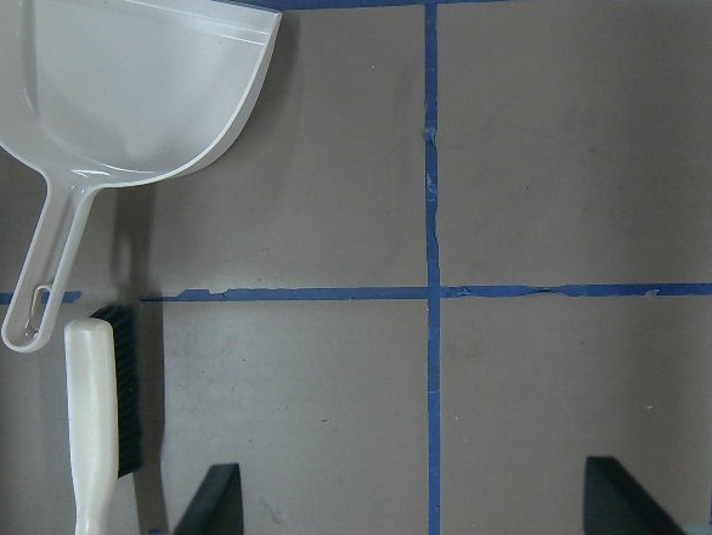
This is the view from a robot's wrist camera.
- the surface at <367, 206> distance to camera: 18.4 in.
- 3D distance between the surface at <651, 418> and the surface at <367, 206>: 11.6 in.
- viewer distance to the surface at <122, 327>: 18.8 in.
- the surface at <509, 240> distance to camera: 18.1 in.
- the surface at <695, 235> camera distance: 17.7 in.
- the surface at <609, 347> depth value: 18.2 in.
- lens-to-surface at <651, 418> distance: 18.3 in.
